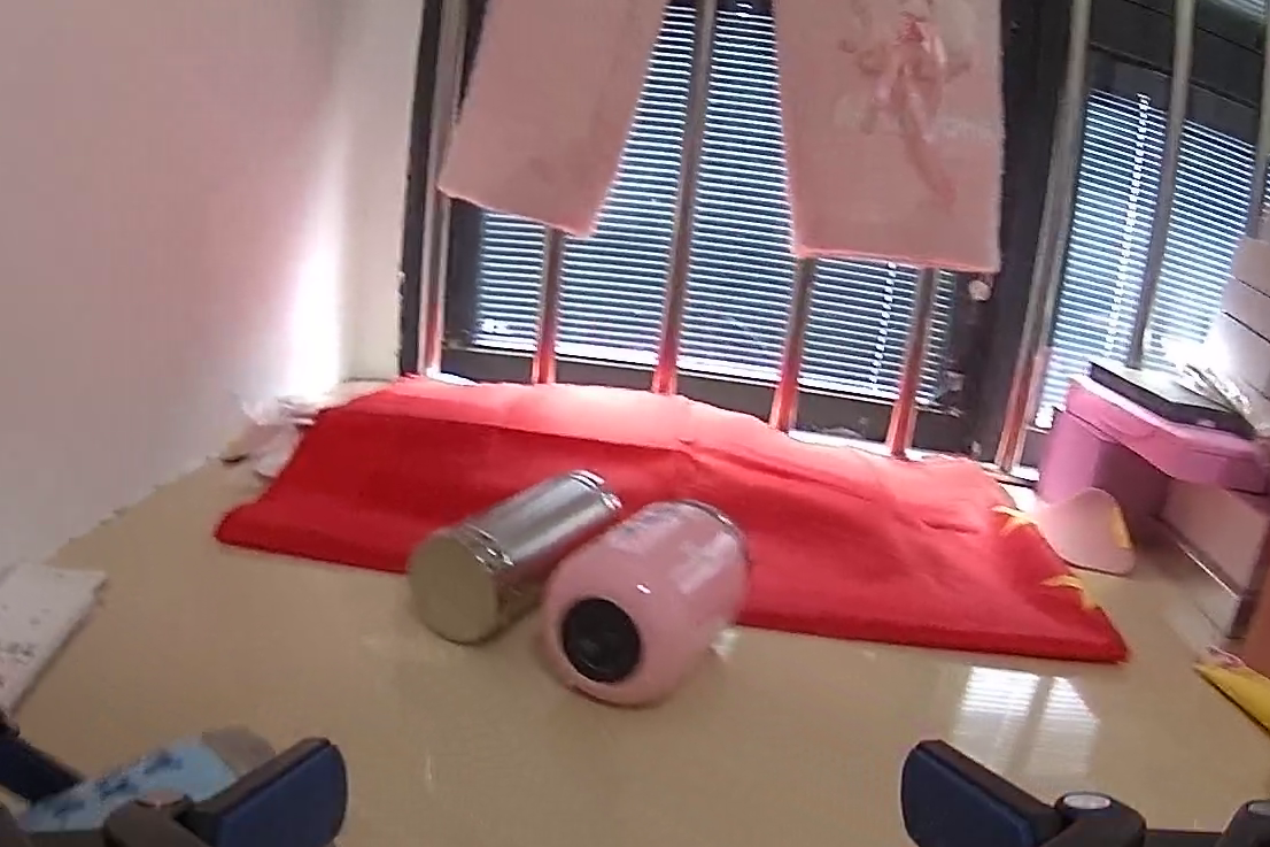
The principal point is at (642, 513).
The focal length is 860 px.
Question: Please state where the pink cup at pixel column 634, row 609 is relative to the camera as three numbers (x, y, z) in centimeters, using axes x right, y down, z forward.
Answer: 0.2, 3.3, 40.6

